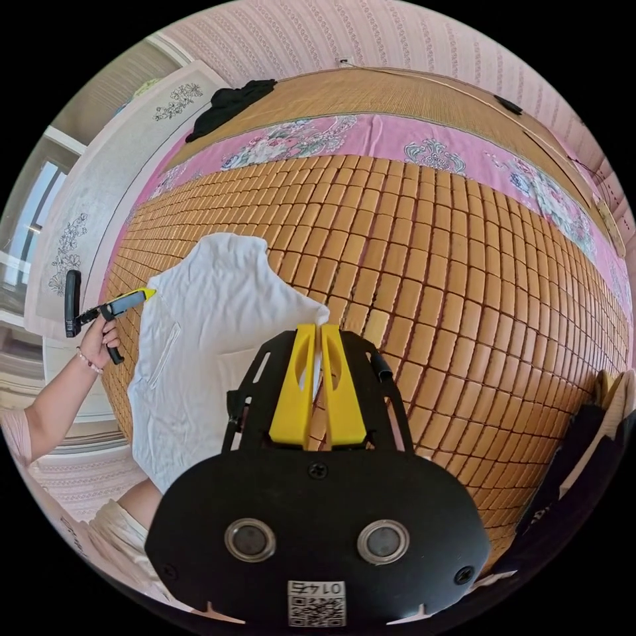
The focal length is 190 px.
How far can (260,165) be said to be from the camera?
0.25 m

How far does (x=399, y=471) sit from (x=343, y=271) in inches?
6.82

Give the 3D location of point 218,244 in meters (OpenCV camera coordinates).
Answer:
(-0.137, -0.109, 0.217)

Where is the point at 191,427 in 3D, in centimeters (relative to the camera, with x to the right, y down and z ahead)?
(-19.0, 15.1, 21.2)

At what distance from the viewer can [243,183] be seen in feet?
0.84

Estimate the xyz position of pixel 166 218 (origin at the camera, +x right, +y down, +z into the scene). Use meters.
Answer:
(-0.391, -0.271, 0.330)

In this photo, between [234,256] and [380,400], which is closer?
[380,400]

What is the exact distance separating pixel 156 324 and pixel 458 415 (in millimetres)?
465

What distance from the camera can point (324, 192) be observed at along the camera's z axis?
205 millimetres

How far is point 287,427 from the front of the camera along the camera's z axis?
6.0 cm

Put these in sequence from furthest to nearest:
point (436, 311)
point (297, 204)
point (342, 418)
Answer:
1. point (297, 204)
2. point (436, 311)
3. point (342, 418)

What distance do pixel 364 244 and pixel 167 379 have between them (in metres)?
0.35

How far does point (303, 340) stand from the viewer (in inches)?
3.94

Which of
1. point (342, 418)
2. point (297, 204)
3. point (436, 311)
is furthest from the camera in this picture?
point (297, 204)

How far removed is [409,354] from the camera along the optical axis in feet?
0.52

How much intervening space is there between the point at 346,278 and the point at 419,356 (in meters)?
0.10

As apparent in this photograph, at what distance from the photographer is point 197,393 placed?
219mm

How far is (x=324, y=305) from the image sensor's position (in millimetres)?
187

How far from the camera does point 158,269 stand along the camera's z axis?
296 mm

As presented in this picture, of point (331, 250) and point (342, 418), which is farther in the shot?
point (331, 250)

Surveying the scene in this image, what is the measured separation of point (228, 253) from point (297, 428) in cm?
22.9

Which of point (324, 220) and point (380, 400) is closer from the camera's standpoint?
point (380, 400)

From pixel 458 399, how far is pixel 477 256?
0.15 metres
